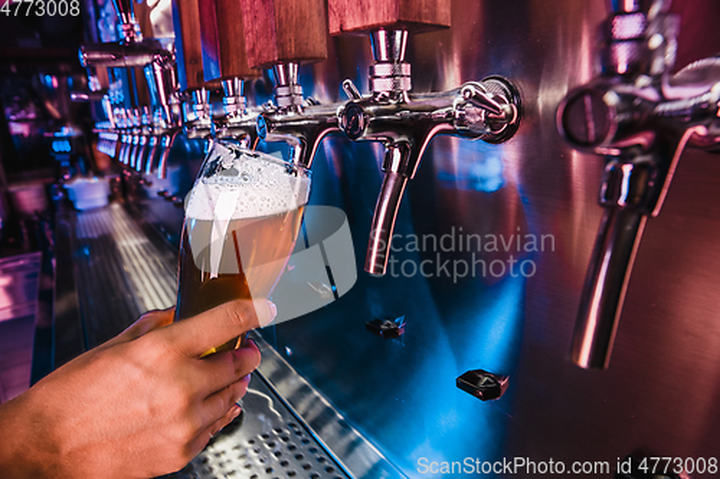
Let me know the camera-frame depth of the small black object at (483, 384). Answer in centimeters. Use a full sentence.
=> Measured from the camera, the small black object at (483, 384) is 48.1 centimeters away.
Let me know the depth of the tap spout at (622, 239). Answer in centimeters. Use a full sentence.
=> Measured from the camera, the tap spout at (622, 239) is 27.1 centimeters away.
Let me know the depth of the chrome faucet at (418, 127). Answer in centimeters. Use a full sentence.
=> Measured from the camera, the chrome faucet at (418, 127) is 41.3 centimeters away.
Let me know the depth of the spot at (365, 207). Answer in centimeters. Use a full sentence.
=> Measured from the camera, the spot at (365, 207) is 63.7 centimeters away.
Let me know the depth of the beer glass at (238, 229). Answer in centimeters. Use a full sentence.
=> Measured from the camera, the beer glass at (238, 229) is 41.1 centimeters away.
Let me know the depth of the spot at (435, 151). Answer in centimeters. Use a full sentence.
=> Measured from the camera, the spot at (435, 151) is 51.9 centimeters away.
